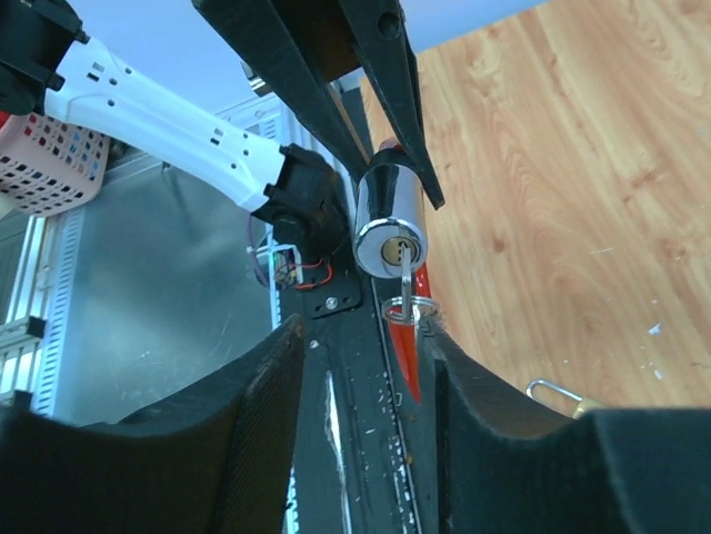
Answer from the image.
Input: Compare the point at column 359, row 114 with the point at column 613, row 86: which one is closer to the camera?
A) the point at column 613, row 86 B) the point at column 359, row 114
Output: A)
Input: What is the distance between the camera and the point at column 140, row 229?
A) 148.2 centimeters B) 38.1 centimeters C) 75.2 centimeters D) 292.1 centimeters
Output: C)
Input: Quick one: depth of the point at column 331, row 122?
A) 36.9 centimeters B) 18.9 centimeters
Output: B)
